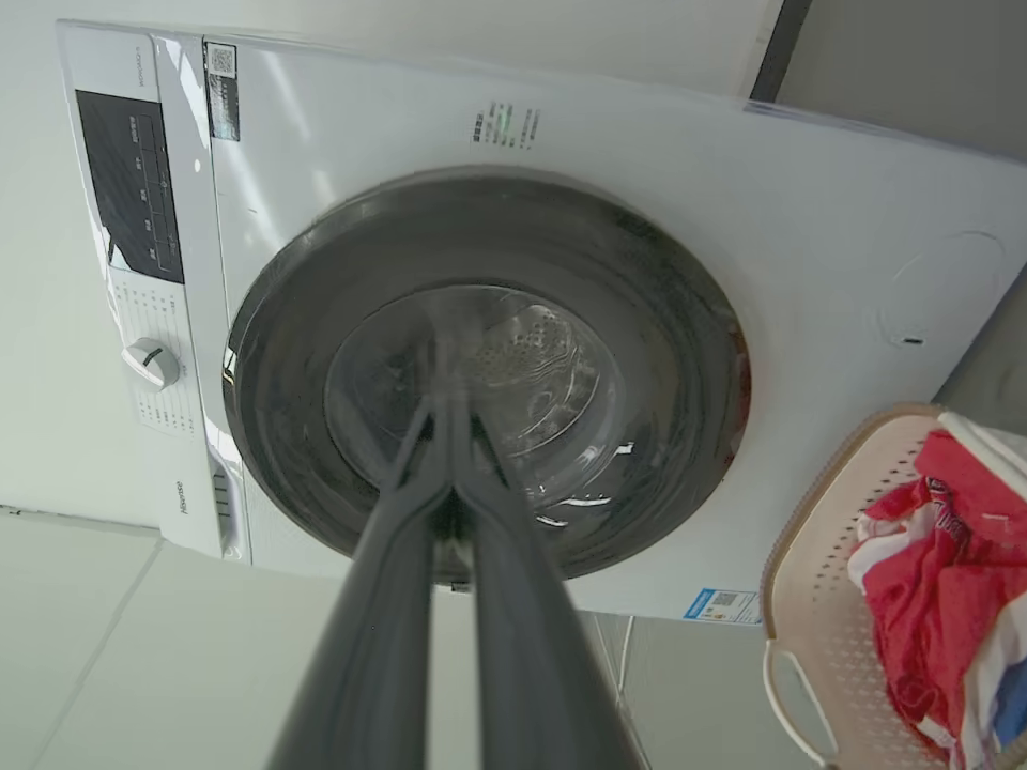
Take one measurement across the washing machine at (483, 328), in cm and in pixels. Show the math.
Physical size: about 80.9 cm
Edges: (104, 282), (940, 385)
Size in the image = sqrt((940 - 104)^2 + (385 - 282)^2) = 842 px
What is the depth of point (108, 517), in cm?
149.2
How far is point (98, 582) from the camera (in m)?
1.351
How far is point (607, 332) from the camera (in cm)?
45.2
